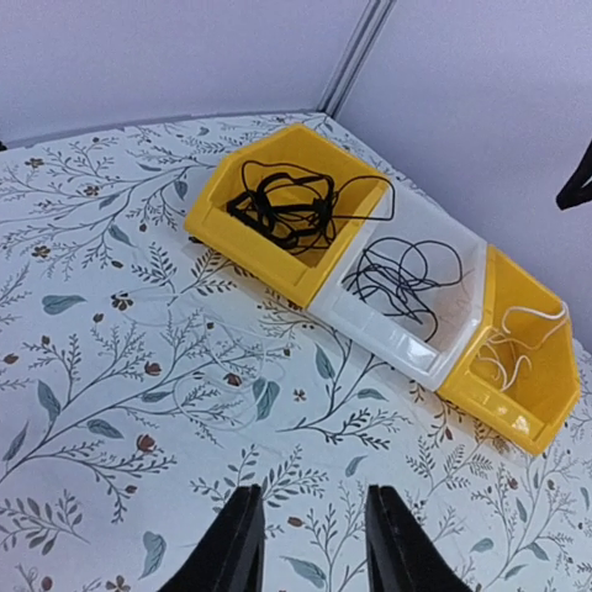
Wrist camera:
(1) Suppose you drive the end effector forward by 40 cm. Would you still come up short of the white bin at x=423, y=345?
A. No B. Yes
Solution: A
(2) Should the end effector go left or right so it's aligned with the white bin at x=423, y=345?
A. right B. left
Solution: A
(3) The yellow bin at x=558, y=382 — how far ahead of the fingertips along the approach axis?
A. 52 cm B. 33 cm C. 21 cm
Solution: C
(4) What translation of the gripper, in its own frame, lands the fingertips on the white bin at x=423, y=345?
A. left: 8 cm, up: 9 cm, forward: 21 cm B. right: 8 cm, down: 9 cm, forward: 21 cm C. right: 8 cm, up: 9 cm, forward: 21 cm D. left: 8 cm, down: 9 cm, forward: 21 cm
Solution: B
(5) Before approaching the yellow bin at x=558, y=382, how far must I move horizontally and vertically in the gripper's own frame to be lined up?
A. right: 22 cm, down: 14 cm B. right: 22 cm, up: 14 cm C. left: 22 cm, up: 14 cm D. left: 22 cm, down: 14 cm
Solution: A
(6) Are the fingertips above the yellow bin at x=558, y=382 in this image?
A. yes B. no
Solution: B
